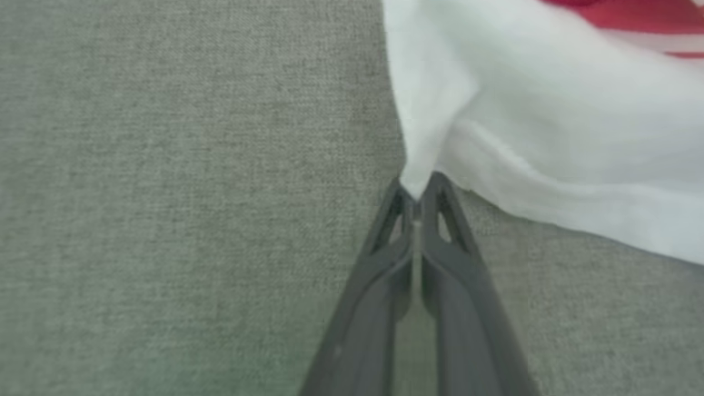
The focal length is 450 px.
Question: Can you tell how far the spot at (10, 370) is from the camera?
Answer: 11.0 cm.

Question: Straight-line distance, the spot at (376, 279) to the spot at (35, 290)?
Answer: 9.1 cm.

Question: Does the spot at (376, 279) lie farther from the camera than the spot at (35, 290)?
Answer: No.

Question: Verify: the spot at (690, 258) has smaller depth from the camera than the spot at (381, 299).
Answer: No.

